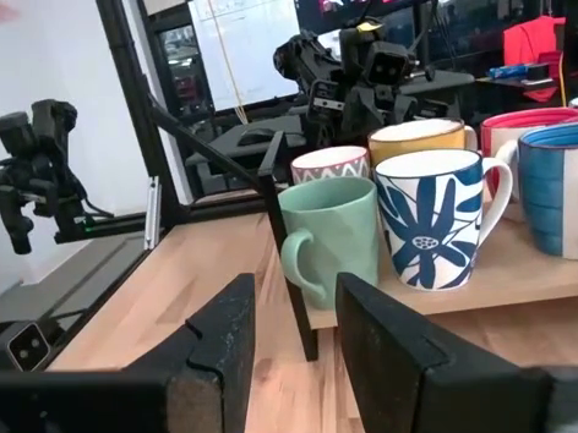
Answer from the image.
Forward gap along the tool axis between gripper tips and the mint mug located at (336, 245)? 0.191 m
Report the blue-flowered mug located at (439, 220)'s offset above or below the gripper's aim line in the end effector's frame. Down 0.051 m
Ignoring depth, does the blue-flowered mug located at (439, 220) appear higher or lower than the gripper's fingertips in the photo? Higher
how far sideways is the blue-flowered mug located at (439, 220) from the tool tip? Right 0.125 m
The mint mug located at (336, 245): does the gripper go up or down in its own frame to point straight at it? Down
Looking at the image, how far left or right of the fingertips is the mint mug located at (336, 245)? Right 0.047 m
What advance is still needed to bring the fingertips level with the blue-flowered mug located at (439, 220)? 0.192 m
